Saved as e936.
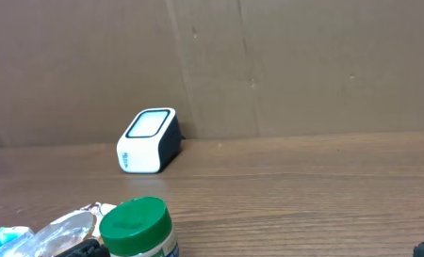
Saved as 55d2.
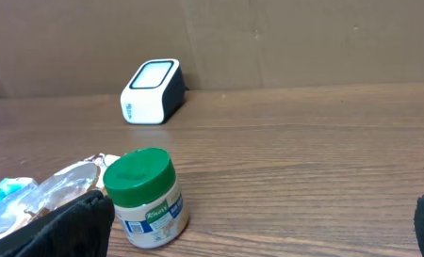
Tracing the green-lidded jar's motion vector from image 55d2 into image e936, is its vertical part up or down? Down.
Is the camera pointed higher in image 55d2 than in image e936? No.
